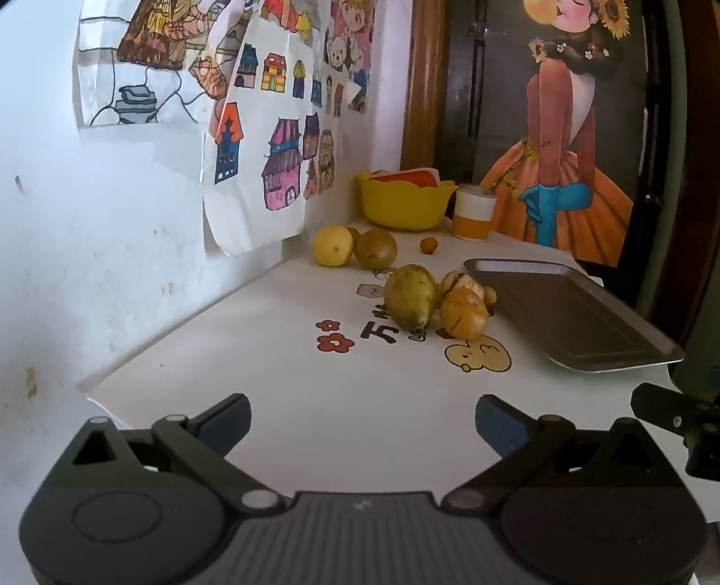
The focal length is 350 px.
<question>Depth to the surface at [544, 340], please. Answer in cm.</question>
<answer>30.4 cm</answer>
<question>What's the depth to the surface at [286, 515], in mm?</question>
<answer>52 mm</answer>
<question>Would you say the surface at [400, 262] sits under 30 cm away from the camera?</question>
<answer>no</answer>
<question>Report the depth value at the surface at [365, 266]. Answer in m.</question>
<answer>0.454 m</answer>
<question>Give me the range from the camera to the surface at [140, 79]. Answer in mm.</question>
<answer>182 mm</answer>
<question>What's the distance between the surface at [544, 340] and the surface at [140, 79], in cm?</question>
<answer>40.9 cm</answer>
